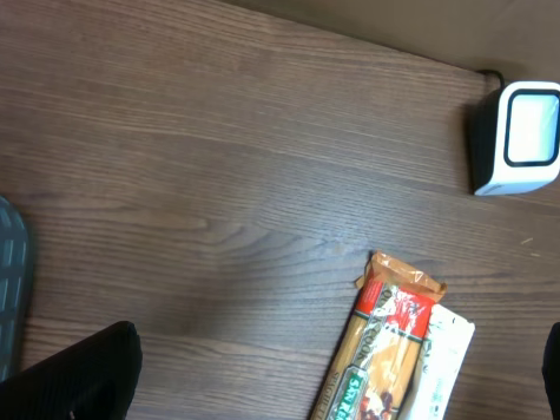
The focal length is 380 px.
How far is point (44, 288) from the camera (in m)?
0.377
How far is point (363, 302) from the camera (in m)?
0.422
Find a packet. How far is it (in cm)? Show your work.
Position in the image: (370, 373)
Edges: (344, 335), (415, 362)
Size in the image = sqrt((415 - 344)^2 + (362 - 335)^2) = 76 px
True size ≈ 8.1 cm
Depth = focal length * true size / size in the image = 380 * 8.1 / 76 = 40.5 cm
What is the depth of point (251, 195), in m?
0.430
